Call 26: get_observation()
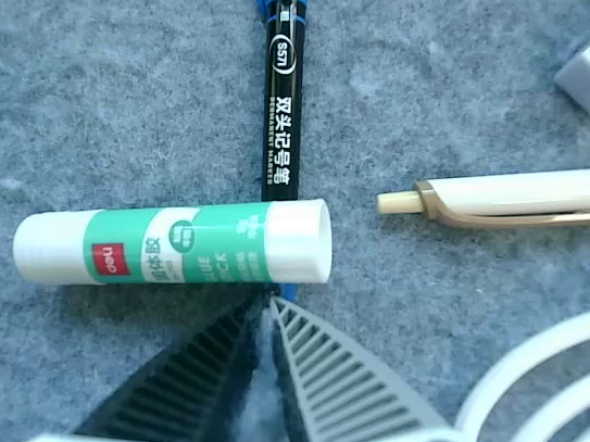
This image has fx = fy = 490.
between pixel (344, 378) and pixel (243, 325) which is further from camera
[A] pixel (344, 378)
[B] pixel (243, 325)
B

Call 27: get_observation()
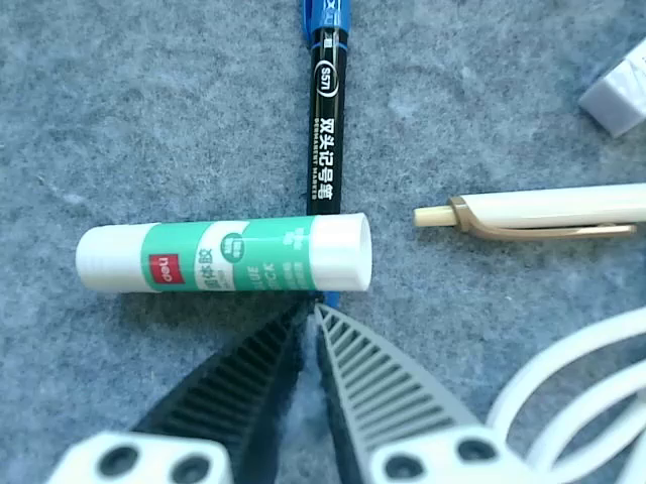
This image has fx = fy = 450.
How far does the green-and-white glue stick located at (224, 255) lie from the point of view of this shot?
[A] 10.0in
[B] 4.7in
B

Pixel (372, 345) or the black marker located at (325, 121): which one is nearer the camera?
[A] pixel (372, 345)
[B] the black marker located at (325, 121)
A

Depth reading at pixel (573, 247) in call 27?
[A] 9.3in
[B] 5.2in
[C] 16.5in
B

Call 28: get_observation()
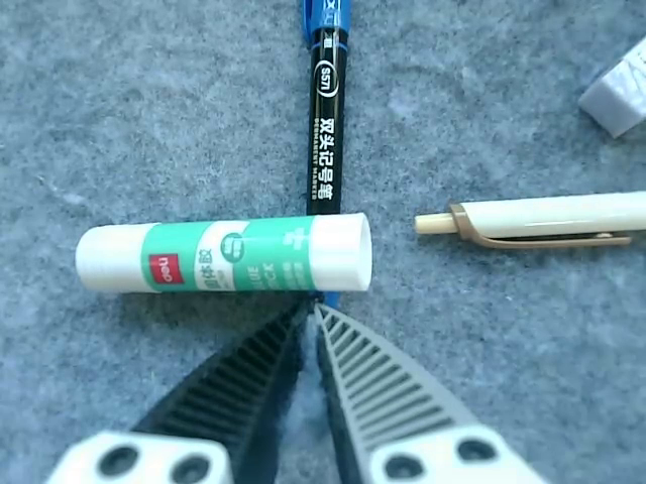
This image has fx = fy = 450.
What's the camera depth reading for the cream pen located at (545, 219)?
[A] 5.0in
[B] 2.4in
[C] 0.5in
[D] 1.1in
A

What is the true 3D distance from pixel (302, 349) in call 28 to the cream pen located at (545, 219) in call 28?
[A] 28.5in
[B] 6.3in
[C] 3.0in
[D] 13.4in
C

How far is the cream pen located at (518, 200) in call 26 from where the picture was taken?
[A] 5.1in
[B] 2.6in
A

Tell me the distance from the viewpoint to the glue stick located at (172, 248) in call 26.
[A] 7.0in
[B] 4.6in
B

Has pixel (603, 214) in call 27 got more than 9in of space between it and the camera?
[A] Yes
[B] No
B

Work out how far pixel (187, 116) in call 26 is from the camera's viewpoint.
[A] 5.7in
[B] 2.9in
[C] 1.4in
A

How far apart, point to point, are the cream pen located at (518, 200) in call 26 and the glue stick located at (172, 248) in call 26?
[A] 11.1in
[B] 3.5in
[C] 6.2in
B

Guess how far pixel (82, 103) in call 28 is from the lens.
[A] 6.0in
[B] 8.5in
A

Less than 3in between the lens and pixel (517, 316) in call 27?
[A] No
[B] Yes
A

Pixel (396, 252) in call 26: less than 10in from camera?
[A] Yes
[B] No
A

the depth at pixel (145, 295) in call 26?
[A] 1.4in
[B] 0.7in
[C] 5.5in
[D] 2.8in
C

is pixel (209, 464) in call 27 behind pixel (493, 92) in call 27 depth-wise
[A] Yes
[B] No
B

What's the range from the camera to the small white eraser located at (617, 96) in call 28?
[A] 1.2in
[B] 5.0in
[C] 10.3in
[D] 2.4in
B

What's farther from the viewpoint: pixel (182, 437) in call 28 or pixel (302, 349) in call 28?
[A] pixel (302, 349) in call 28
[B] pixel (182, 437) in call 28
A

